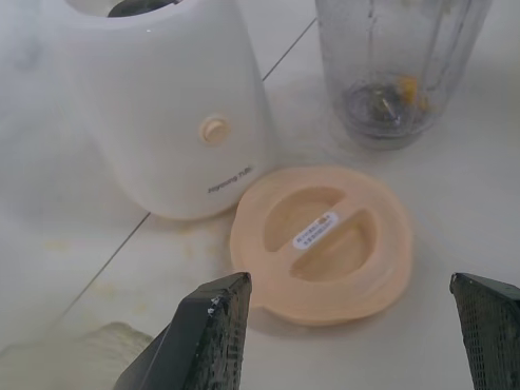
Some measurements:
* **the lid located at (321, 234) camera depth (mm):** 273
* **the lid located at (321, 234)_width (mm):** 119
